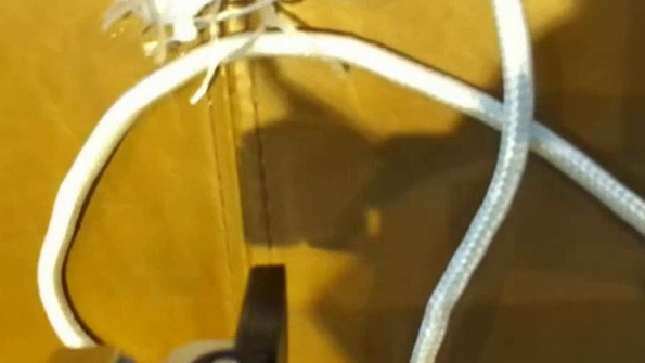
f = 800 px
Q: the depth at the spot at column 571, row 61? Answer in m.
A: 0.174
Q: Estimate, in the real 3D scene, the distance from the spot at column 332, row 24 to the spot at column 77, row 199. Answer in m.
A: 0.083
Q: distance from camera to the spot at column 589, row 85? Answer in m.
A: 0.174
Q: Please compute the straight-line distance between the spot at column 571, row 61 and the spot at column 170, row 60. Answer in m.
A: 0.093
